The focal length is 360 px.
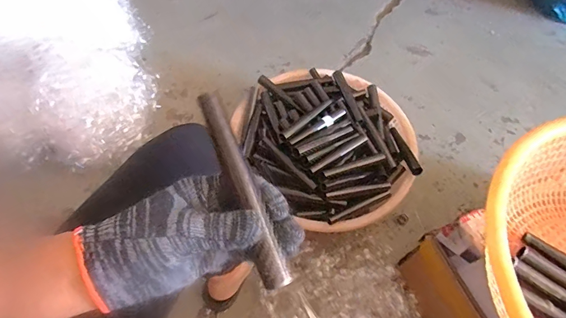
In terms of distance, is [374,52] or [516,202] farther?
[374,52]

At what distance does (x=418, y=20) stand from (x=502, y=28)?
0.270 m

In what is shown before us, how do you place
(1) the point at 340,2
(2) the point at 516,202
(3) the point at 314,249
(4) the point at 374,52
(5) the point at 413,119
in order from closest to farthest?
(2) the point at 516,202
(3) the point at 314,249
(5) the point at 413,119
(4) the point at 374,52
(1) the point at 340,2

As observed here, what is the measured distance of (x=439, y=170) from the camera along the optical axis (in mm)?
900

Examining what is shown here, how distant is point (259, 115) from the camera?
80.2 centimetres

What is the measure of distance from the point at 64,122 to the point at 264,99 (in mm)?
415

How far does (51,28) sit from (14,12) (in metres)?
0.092

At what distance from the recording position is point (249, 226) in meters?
0.242

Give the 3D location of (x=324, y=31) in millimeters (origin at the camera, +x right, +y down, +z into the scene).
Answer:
(132, -405, 1141)

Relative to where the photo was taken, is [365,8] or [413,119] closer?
[413,119]

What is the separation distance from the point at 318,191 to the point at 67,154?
0.557 m

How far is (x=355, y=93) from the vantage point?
2.765 ft

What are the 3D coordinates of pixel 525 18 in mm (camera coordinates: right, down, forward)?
(787, -458, 1173)

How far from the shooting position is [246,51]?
1091 mm

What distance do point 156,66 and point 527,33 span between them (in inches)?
45.63

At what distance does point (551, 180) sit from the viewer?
533 millimetres

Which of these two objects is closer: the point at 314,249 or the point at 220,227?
the point at 220,227

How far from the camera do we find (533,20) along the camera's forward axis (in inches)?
45.83

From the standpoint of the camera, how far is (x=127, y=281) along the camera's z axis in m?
0.244

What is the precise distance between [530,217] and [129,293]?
0.541 metres

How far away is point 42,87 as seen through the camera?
70.4 centimetres

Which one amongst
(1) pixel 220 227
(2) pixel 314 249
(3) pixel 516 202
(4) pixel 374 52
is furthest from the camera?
(4) pixel 374 52

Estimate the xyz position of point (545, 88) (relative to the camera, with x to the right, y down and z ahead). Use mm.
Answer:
(788, -213, 1083)
